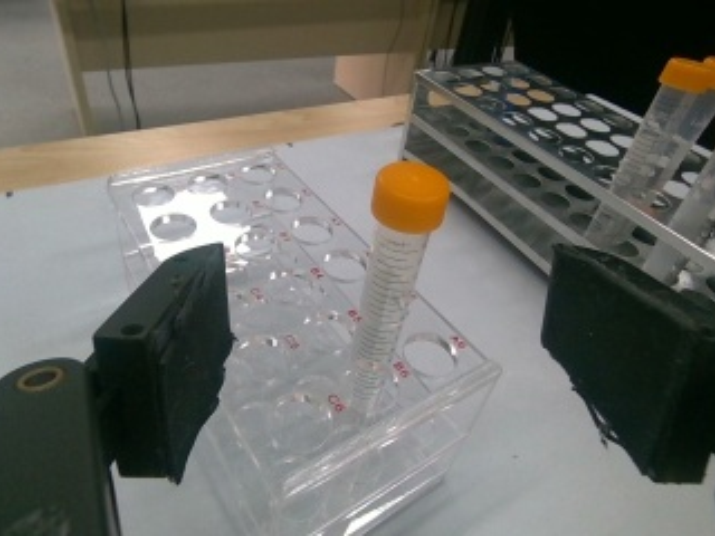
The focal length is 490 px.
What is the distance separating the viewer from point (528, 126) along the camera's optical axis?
11.68 inches

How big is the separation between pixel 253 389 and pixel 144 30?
1.476m

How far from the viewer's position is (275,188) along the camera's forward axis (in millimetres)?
216

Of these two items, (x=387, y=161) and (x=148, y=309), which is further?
(x=387, y=161)

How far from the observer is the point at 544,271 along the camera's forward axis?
29.6cm

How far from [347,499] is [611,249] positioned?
19.4 centimetres

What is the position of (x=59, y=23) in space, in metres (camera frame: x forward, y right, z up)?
(1.237, -0.787, 0.646)

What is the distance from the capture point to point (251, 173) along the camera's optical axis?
22.3 centimetres

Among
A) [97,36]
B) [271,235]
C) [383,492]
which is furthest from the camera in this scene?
[97,36]

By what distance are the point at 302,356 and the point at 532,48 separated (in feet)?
4.874

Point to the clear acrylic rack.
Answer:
(291, 336)

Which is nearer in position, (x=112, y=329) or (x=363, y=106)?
(x=112, y=329)

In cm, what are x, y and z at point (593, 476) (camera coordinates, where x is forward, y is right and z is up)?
(20.9, 10.0, -8.9)

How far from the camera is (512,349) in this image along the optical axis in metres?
0.259

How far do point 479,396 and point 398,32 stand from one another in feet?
5.656

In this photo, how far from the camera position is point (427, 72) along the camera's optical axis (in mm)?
352

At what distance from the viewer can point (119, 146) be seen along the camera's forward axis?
1.303 feet

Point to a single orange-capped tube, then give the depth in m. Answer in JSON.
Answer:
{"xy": [389, 282], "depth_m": 0.150}

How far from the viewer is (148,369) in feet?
0.213
